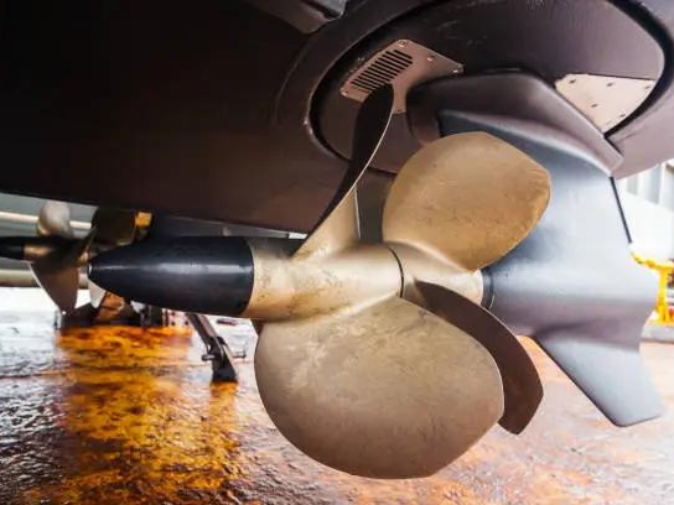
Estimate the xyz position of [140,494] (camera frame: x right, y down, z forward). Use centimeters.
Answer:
(-40, 49, 103)

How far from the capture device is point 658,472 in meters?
1.43

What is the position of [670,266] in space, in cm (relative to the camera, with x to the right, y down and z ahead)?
(370, 16, 569)

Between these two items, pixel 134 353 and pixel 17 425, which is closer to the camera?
pixel 17 425

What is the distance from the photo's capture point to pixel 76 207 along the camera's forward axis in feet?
12.2

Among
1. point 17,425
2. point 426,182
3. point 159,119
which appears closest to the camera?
point 426,182

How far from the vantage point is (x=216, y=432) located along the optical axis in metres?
1.44

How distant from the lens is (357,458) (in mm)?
771

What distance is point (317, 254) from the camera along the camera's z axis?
0.80 m

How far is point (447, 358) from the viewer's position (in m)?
0.80

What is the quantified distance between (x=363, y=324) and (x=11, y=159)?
104cm

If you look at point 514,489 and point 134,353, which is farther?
point 134,353

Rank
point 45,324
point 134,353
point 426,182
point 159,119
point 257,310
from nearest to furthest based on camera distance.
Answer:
point 257,310 < point 426,182 < point 159,119 < point 134,353 < point 45,324

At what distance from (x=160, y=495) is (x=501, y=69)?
3.59ft

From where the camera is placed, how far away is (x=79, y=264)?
2.04 meters

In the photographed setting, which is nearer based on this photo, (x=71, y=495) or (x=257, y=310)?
(x=257, y=310)

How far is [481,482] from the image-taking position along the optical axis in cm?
124

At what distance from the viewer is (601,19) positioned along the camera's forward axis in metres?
0.86

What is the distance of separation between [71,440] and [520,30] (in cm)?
138

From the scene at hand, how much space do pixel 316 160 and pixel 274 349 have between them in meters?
0.75

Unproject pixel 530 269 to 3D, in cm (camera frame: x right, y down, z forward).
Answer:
(40, 3, 105)

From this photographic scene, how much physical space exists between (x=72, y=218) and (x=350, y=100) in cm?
351

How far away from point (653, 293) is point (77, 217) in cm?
380
